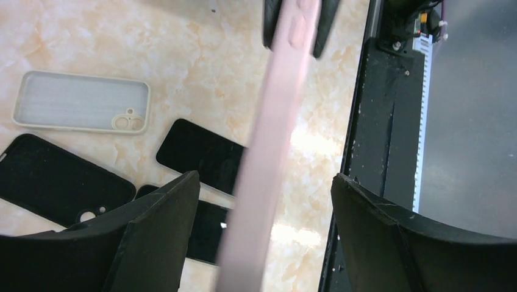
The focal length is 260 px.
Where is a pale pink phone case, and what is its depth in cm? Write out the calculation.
Location: (242, 252)
Endpoints: (249, 141), (288, 150)
Apparent size = √((288 − 249)² + (150 − 141)²) = 40 px
Real size ≈ 1.1 cm
Distance = focal length × real size ÷ apparent size = 260 × 1.1 ÷ 40 = 7.2 cm
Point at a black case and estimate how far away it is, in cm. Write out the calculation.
Location: (54, 184)
Endpoints: (47, 218), (77, 156)
Apparent size = √((77 − 47)² + (218 − 156)²) = 69 px
Real size ≈ 7.8 cm
Distance = focal length × real size ÷ apparent size = 260 × 7.8 ÷ 69 = 29.4 cm
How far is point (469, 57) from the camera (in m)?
0.515
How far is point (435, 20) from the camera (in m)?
0.515
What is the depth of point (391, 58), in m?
0.471
